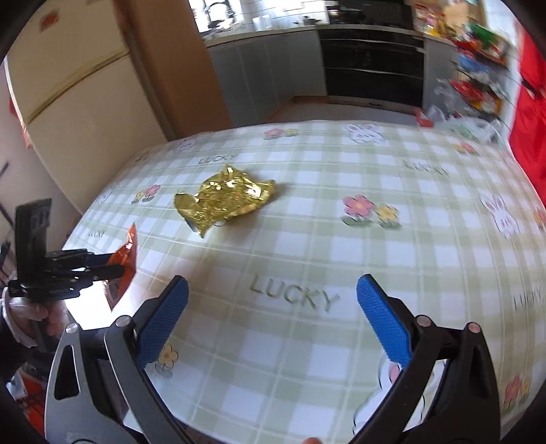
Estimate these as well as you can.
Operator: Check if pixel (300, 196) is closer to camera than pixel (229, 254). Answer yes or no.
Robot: no
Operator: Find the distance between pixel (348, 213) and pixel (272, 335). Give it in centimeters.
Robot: As the crow flies, pixel (348, 213) to pixel (272, 335) is 17 cm.
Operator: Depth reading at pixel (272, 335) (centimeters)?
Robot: In camera coordinates, pixel (272, 335) has a depth of 18 cm.
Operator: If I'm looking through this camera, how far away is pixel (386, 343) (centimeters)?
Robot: Measured from the camera, pixel (386, 343) is 7 cm away.
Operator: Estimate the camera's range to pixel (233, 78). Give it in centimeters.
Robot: The z-distance from the camera to pixel (233, 78) is 107 cm.
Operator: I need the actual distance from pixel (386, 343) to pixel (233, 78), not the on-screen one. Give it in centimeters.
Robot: The straight-line distance between pixel (386, 343) and pixel (233, 78) is 138 cm.
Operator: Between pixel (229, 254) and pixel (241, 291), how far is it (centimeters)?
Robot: As the crow flies, pixel (241, 291) to pixel (229, 254) is 5 cm.
